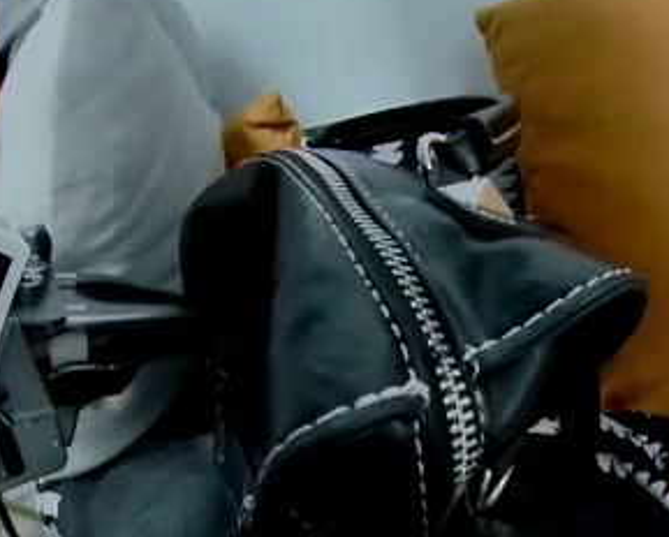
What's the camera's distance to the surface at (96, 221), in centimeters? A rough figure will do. 26 centimeters
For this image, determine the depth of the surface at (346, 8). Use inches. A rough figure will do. 16 inches
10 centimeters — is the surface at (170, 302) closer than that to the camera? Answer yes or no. no
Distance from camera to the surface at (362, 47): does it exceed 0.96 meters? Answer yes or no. no
